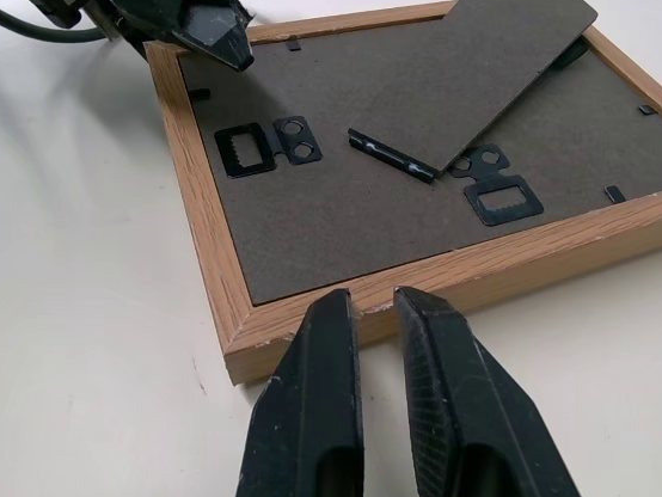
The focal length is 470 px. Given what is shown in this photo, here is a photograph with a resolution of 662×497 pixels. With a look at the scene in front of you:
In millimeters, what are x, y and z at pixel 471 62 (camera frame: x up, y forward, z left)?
(69, 177, -52)

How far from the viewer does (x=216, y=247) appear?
116mm

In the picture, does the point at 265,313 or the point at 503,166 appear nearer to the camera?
the point at 265,313

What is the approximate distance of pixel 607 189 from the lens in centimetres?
14.4

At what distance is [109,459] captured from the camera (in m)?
0.110

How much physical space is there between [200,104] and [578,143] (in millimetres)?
127

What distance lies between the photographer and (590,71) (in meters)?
0.194

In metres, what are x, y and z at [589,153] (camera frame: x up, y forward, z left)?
(0.031, 0.153, -0.084)

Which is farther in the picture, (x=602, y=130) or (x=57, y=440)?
(x=602, y=130)

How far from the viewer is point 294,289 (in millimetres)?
111

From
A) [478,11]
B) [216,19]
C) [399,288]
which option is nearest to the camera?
[399,288]

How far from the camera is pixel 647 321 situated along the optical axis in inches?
5.94

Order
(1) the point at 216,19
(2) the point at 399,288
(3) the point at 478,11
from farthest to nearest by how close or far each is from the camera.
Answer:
(3) the point at 478,11, (1) the point at 216,19, (2) the point at 399,288

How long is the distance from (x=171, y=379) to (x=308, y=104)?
10.3cm

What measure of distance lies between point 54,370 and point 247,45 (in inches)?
4.28

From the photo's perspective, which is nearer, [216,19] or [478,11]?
[216,19]

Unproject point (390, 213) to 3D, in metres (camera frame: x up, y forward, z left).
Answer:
(0.010, 0.131, -0.016)

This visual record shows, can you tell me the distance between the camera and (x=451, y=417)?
61mm

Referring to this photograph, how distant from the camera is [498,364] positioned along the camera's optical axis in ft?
0.232

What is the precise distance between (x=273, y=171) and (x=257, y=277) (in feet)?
0.130

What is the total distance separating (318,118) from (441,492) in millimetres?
128

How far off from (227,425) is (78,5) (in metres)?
0.150

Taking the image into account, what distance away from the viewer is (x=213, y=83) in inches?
6.60
